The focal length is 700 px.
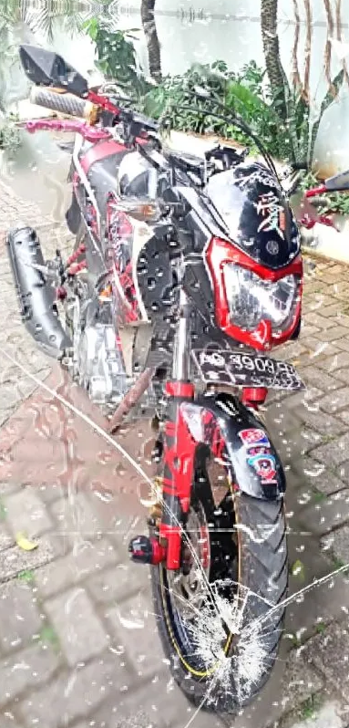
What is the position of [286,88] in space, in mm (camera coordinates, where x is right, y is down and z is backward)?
(827, -2027, -5203)

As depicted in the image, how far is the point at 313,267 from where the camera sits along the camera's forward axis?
2.15 metres

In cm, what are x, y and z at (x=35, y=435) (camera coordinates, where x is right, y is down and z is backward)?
(-60, 31, -304)

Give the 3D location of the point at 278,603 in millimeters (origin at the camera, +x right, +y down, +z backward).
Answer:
(255, 588, -1723)

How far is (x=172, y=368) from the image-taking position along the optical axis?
1882 mm

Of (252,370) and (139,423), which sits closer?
(252,370)

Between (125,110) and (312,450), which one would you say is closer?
(125,110)

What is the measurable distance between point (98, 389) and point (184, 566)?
725 millimetres

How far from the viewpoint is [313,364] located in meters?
3.61

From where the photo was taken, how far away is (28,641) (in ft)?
6.96

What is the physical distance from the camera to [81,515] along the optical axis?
259 cm

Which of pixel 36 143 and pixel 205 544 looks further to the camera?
pixel 36 143

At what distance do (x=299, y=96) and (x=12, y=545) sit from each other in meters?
4.01

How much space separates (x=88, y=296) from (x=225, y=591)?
136 cm

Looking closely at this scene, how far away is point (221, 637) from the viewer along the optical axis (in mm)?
1891

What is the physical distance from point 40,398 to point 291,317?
1.80m

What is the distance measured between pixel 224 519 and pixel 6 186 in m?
3.94

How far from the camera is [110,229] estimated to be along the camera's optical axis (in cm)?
245

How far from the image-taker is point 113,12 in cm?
440

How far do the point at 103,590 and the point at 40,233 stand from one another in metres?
2.24

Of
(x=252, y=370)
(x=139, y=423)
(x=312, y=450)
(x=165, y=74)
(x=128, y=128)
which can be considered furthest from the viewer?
(x=165, y=74)

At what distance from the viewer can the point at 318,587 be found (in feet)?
7.65

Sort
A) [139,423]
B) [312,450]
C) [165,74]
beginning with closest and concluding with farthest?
[139,423], [312,450], [165,74]
